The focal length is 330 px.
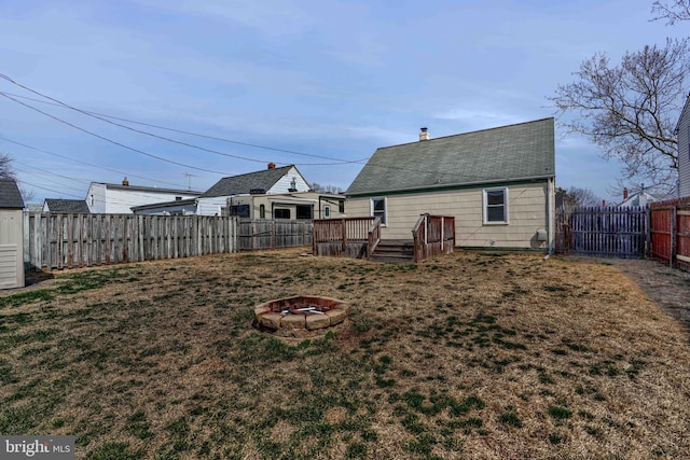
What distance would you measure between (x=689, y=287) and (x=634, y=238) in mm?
6517

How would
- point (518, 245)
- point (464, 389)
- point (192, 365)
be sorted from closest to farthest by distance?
point (464, 389)
point (192, 365)
point (518, 245)

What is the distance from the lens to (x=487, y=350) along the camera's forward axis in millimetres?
3922

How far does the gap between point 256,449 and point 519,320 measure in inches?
163

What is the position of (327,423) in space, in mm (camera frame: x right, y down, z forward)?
(-143, 1558, 2652)

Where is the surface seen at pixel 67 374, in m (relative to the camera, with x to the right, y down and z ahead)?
(-3.01, 1.57, 3.59)

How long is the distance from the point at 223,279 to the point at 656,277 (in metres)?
10.6

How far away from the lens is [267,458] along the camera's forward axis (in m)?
2.29

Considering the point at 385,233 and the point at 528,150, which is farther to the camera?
the point at 385,233

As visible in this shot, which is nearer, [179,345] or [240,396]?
[240,396]

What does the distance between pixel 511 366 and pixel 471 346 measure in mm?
606

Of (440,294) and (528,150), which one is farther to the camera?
(528,150)

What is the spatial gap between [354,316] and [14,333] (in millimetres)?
4968

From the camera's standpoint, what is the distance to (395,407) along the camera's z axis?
2.84 metres

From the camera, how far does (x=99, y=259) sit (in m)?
11.5

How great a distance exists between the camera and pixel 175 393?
3.19 metres

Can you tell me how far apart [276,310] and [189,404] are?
7.77ft

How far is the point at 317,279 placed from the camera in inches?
336

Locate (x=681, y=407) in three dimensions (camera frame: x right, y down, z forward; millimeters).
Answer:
(2743, 1448, 2689)

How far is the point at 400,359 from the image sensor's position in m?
3.79

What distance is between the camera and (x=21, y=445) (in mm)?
2545

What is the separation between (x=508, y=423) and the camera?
8.43 feet

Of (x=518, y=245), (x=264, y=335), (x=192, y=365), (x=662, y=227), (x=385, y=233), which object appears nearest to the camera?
(x=192, y=365)
